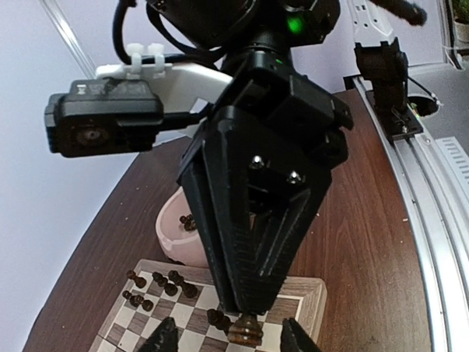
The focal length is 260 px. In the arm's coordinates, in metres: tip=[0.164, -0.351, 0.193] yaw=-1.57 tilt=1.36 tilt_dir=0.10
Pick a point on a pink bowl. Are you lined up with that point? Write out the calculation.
Pink bowl: pixel (181, 245)
Spot straight below the gripper: (240, 338)
Gap right in the image ~ -0.132 m
Gap up in the image ~ 0.193 m
Image right, in the arm's axes = (cos(yaw), sin(yaw)) = (cos(-1.57), sin(-1.57)) = (0.001, -1.000)
Image up, in the arm's axes = (-sin(yaw), cos(yaw)) = (1.000, 0.001)
Move = gap right * image right + gap up * image up = -0.132 * (0.001, -1.000) + 0.193 * (1.000, 0.001) = (0.193, 0.132) m
New position = tip + move = (0.164, -0.351) + (0.193, 0.132) = (0.357, -0.219) m
Length of the move = sqrt(0.193**2 + 0.132**2) = 0.234 m
Lined up (within 0.02 m)? 0.234 >= 0.02, so no
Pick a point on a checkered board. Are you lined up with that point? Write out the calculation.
Checkered board: pixel (205, 350)
Spot straight below the gripper: (240, 338)
Gap right in the image ~ -0.100 m
Gap up in the image ~ 0.052 m, ignoring height (the point only appears below the landing spot because of the viewpoint)
Image right, in the arm's axes = (cos(yaw), sin(yaw)) = (cos(-1.57), sin(-1.57)) = (0.001, -1.000)
Image up, in the arm's axes = (-sin(yaw), cos(yaw)) = (1.000, 0.001)
Move = gap right * image right + gap up * image up = -0.100 * (0.001, -1.000) + 0.052 * (1.000, 0.001) = (0.052, 0.100) m
New position = tip + move = (0.164, -0.351) + (0.052, 0.100) = (0.216, -0.251) m
Length of the move = sqrt(0.052**2 + 0.100**2) = 0.113 m
Lined up (within 0.02 m)? 0.113 >= 0.02, so no
